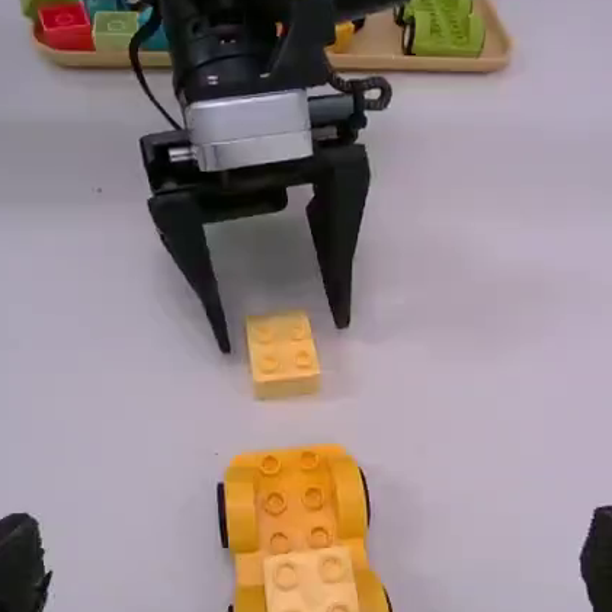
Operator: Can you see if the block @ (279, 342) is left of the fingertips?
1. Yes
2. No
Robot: 1.
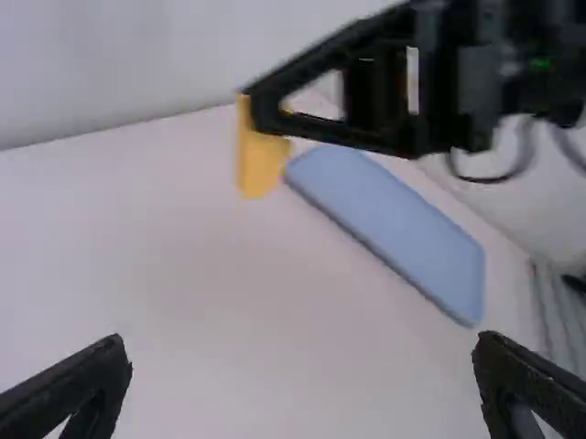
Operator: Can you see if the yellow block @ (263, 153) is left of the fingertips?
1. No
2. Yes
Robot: 2.
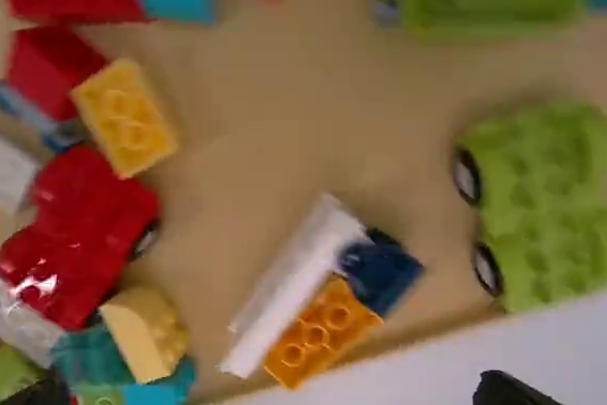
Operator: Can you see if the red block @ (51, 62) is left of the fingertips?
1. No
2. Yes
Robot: 2.
